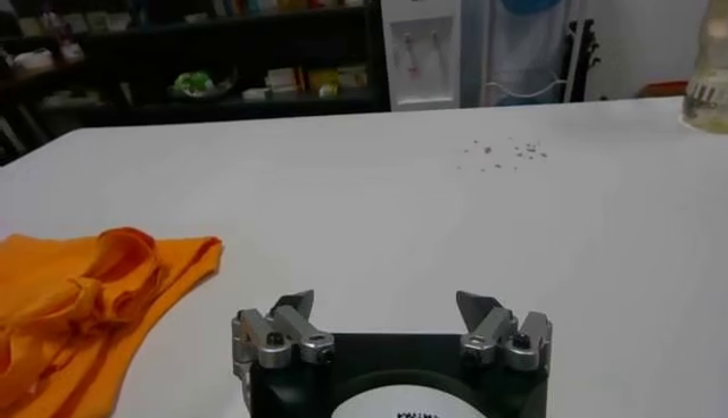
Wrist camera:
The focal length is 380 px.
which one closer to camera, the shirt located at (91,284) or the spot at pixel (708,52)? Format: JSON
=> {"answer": "shirt located at (91,284)"}
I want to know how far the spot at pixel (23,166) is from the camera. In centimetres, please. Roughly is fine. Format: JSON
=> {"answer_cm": 69}
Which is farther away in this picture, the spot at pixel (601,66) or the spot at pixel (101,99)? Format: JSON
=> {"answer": "spot at pixel (101,99)"}
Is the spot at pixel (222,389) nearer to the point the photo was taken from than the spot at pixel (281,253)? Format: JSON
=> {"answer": true}
